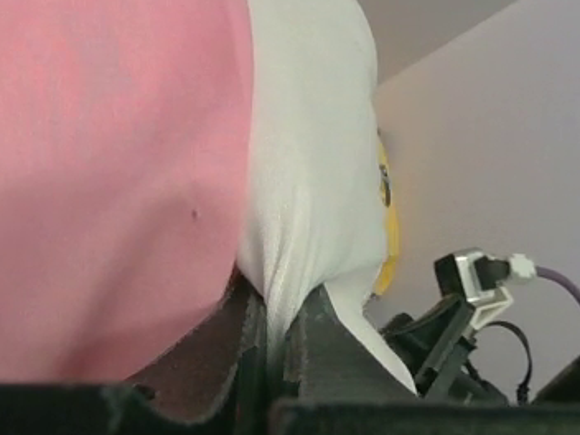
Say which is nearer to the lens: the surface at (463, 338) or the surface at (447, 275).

The surface at (463, 338)

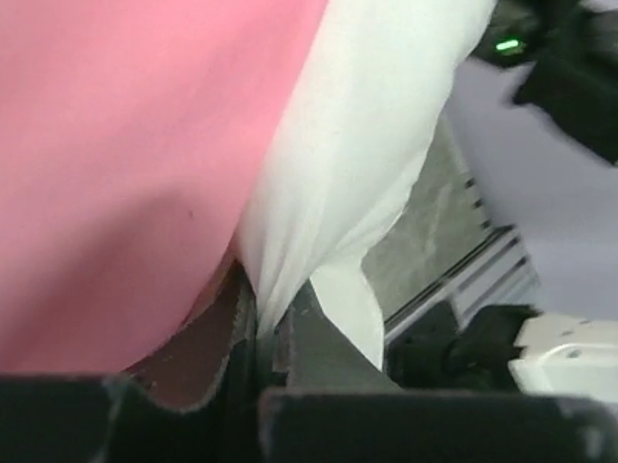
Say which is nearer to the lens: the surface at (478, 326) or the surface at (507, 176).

The surface at (478, 326)

